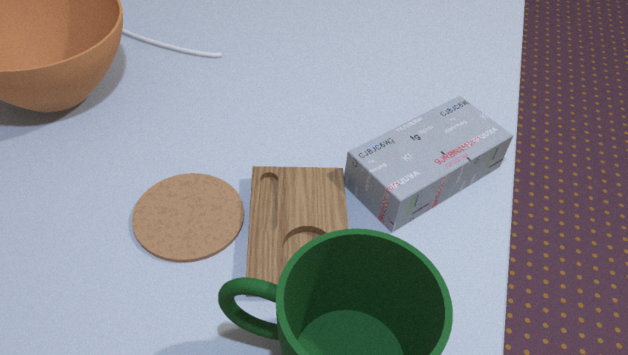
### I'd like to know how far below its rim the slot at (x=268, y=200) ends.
0.6 cm

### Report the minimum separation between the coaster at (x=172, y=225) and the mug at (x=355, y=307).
6.8 cm

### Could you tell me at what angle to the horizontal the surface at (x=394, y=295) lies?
83°

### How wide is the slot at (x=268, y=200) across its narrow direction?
1.4 cm

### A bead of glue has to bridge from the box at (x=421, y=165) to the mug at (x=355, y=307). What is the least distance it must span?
6.9 cm

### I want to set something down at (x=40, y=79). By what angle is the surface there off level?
77°

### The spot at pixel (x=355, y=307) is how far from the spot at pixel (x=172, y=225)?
15.3 cm

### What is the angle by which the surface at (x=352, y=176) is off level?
90°

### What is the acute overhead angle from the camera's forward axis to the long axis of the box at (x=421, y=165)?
50°

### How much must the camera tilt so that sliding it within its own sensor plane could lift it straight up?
48°

